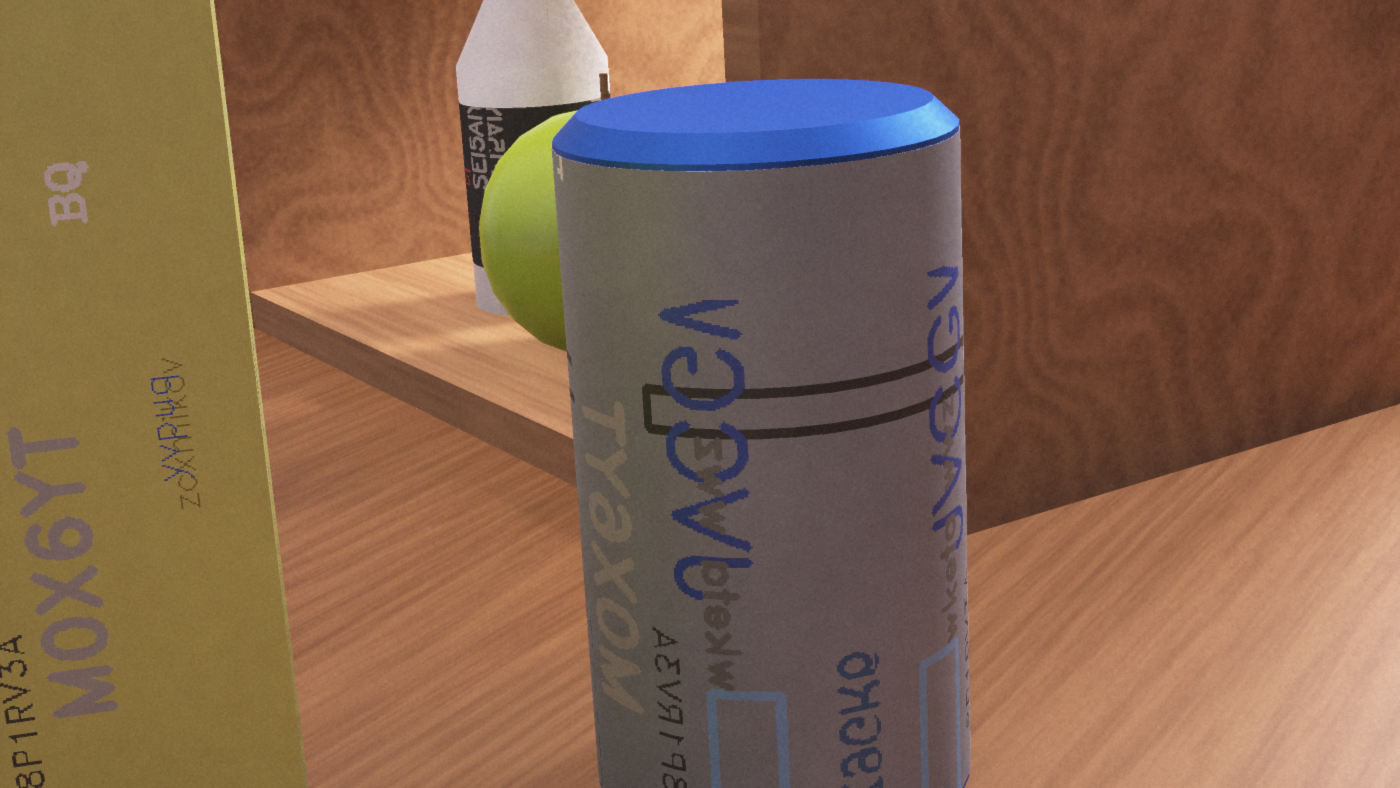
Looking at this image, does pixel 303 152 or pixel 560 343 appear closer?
pixel 560 343

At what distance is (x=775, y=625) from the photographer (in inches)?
12.25

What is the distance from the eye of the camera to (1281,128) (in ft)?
1.646

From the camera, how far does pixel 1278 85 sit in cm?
49.8

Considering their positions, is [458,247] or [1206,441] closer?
[1206,441]

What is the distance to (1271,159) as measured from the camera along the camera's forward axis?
50.2 centimetres

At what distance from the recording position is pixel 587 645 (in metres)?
0.420

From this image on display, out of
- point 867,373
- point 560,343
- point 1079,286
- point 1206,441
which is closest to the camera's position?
point 867,373

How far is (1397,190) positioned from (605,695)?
302 millimetres

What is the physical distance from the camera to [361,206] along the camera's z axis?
2.367ft

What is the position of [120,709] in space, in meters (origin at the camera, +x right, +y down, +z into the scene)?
(-0.076, 0.041, 0.261)

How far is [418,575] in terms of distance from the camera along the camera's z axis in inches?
18.31

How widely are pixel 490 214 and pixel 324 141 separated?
0.531 ft

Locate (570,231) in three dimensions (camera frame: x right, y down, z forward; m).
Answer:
(-0.020, -0.026, 0.313)

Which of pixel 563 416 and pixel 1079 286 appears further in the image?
pixel 563 416

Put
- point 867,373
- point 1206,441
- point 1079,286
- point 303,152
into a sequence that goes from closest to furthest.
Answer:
point 867,373 < point 1079,286 < point 1206,441 < point 303,152

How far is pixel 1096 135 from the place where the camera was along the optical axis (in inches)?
18.39

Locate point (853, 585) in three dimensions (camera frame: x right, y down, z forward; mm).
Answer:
(24, 30, 312)

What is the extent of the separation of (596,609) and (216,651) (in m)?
0.084

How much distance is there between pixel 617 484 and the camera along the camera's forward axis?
0.317 metres

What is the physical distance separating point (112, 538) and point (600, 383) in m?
0.087

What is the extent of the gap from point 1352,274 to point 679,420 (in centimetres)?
28.8

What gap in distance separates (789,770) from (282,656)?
0.092 m
